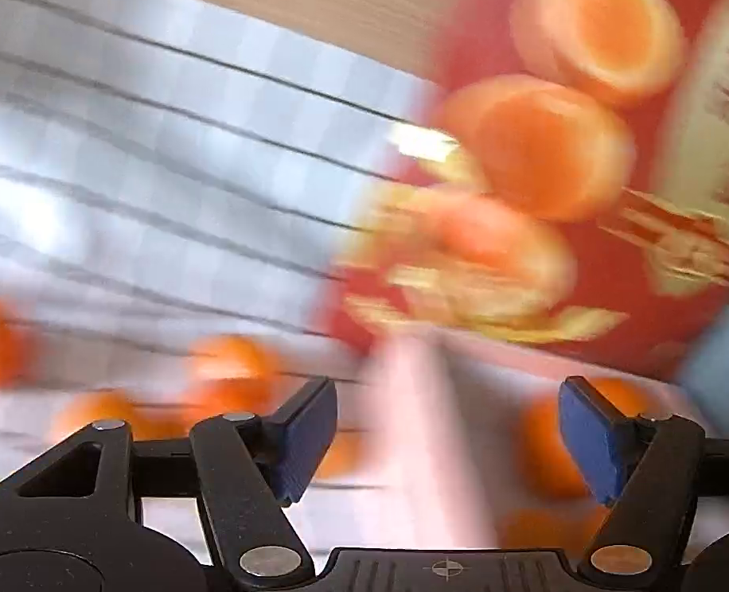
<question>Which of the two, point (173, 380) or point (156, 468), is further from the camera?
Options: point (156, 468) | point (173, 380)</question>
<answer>point (173, 380)</answer>
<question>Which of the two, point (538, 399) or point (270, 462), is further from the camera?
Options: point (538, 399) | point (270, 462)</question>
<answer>point (538, 399)</answer>
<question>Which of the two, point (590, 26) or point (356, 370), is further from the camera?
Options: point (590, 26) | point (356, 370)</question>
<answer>point (356, 370)</answer>
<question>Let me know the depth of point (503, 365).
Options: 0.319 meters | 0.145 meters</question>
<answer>0.319 meters</answer>
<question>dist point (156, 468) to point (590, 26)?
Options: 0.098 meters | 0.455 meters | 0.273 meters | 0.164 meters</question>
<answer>0.273 meters</answer>
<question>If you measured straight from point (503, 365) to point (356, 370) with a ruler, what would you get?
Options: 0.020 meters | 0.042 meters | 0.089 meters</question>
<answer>0.089 meters</answer>
